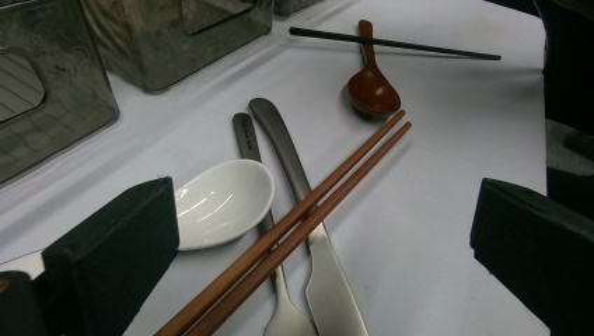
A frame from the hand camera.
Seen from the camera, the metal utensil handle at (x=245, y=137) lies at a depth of 19.3 cm.
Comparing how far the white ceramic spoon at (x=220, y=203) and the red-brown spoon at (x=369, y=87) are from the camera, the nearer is the white ceramic spoon.
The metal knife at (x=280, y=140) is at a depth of 19.5 cm.
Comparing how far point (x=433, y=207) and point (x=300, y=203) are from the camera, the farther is point (x=433, y=207).
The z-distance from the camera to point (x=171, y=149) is 18.4 cm.
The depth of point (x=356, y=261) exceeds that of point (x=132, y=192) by 7.9 cm.
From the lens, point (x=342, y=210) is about 17.2 cm away.
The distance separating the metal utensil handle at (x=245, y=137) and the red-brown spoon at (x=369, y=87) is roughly 10.3 cm.
